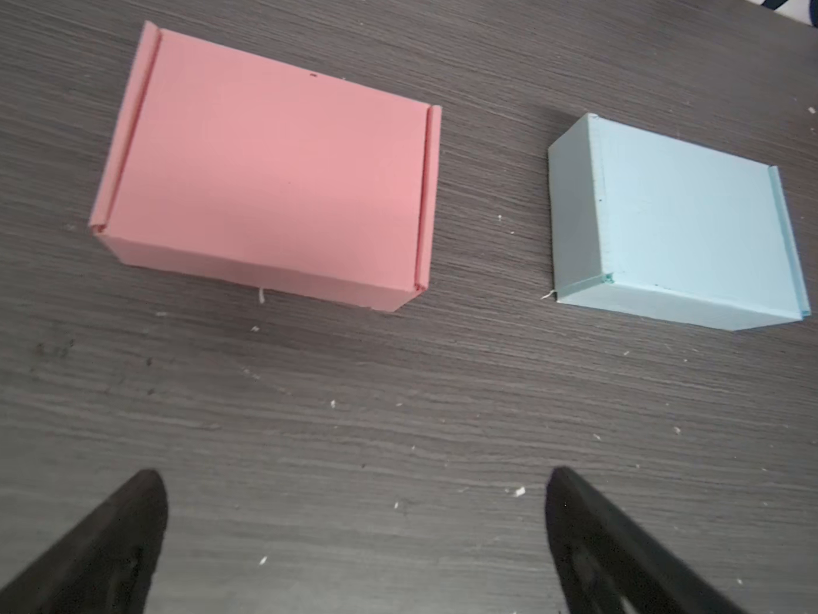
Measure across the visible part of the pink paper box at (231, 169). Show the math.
Physical size ≈ 15.5 cm
Opposite edges: (114, 137), (432, 225)
Apparent size = √((432 − 114)² + (225 − 137)²) = 330 px
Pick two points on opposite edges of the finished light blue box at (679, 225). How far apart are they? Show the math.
Physical size ≈ 15.8 cm
Opposite edges: (551, 204), (794, 244)
Apparent size = √((794 − 551)² + (244 − 204)²) = 246 px
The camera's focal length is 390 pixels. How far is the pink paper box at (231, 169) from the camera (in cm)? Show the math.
Distance from the camera = focal length × physical size / apparent size = 390 × 15.5 / 330 = 18.3 cm
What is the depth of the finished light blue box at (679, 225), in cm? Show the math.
Distance from the camera = focal length × physical size / apparent size = 390 × 15.8 / 246 = 25.0 cm
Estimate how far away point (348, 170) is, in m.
0.202
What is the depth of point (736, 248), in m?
0.247
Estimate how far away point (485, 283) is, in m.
0.248
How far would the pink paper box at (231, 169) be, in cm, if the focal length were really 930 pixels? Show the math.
Distance from the camera = focal length × physical size / apparent size = 930 × 15.5 / 330 = 43.7 cm
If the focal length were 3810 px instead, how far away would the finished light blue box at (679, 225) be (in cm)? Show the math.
Distance from the camera = focal length × physical size / apparent size = 3810 × 15.8 / 246 = 244.7 cm
